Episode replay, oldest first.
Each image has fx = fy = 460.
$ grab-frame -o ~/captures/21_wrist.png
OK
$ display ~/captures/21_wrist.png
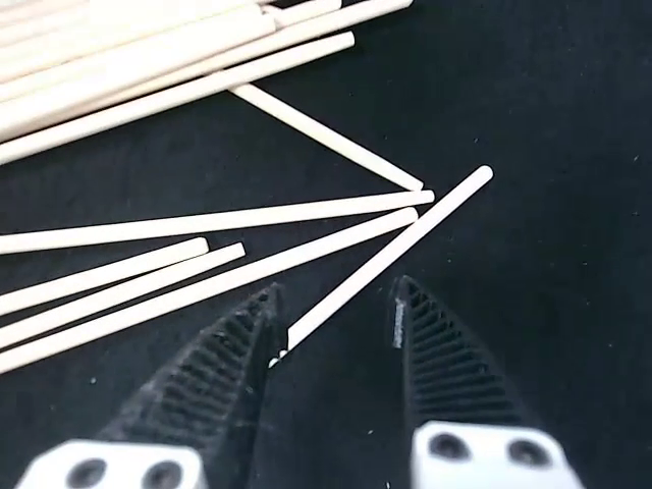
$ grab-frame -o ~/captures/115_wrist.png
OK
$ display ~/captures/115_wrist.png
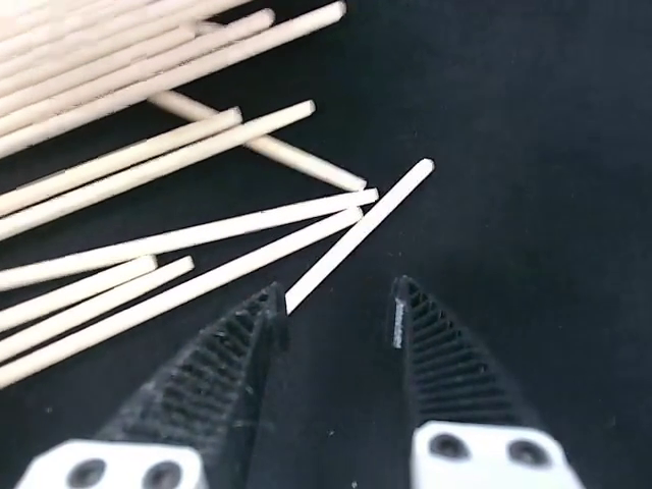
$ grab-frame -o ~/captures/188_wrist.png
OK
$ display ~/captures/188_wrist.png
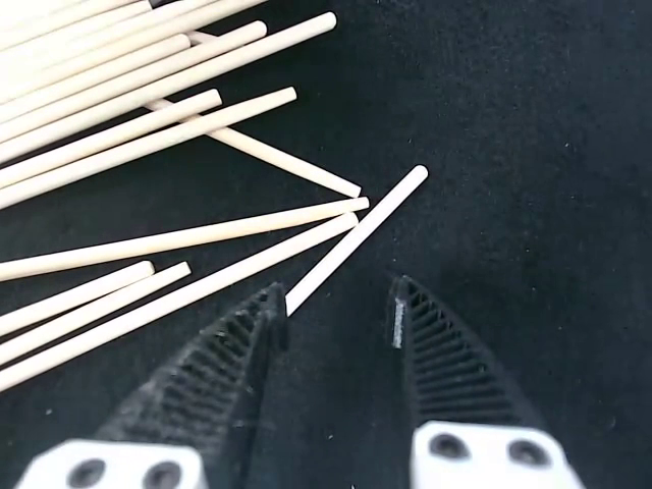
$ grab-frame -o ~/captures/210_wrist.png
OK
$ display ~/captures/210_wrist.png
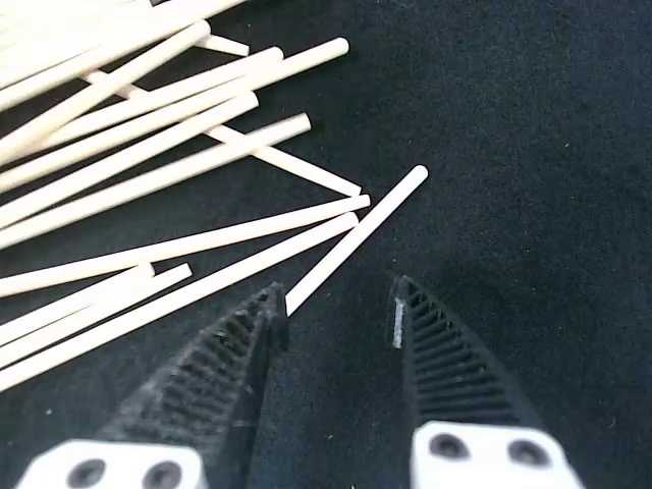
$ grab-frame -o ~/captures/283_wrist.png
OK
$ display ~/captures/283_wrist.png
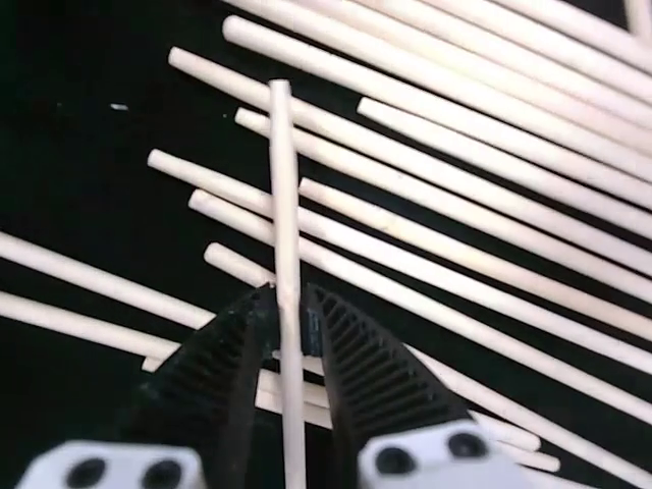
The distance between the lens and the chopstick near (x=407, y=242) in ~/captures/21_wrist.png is 6.5 in.
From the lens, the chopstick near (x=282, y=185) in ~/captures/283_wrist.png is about 4.6 in away.
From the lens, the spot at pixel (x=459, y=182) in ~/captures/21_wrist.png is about 6.7 in away.
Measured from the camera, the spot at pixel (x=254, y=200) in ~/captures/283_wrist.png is 4.9 in away.
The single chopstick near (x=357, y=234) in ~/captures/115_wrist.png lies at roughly 6.6 in from the camera.
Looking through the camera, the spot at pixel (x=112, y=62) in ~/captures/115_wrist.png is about 6.4 in away.
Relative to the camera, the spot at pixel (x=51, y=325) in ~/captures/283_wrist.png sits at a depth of 5.1 in.
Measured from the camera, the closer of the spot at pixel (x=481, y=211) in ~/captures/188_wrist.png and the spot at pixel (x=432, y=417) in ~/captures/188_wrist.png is the spot at pixel (x=432, y=417) in ~/captures/188_wrist.png.
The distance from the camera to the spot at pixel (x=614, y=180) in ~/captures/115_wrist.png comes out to 7.1 in.
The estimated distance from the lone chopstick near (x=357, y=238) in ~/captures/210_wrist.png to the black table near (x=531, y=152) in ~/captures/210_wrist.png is 3.1 in.
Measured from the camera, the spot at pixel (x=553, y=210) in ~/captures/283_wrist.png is 5.2 in away.
